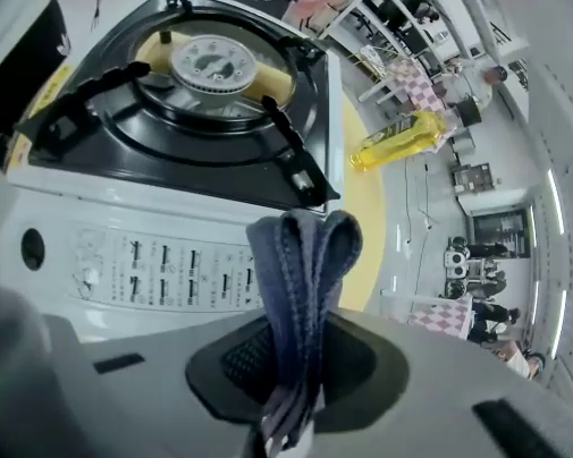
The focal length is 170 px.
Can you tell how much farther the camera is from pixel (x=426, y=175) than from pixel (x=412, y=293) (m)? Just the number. 0.54
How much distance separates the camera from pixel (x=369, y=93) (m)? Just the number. 1.43
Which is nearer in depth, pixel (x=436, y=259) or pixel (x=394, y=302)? pixel (x=394, y=302)
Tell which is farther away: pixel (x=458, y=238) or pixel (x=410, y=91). pixel (x=458, y=238)
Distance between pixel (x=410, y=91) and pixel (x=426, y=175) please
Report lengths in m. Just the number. 1.90
